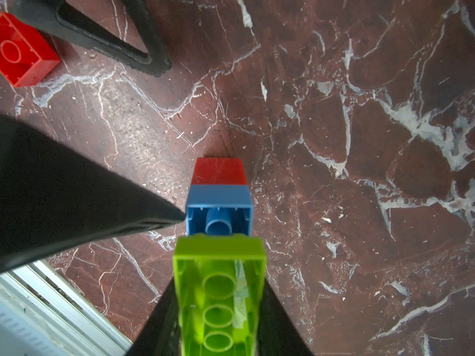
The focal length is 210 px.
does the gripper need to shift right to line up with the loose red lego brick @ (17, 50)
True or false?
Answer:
False.
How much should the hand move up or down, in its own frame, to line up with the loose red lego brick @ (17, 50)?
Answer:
Up 9.1 centimeters.
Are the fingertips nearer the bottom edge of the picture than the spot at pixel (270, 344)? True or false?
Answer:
False.
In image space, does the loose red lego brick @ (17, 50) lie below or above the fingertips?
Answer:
Above.
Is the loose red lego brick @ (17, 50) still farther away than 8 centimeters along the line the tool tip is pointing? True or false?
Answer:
True.
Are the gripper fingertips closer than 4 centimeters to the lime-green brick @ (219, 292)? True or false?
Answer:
True.
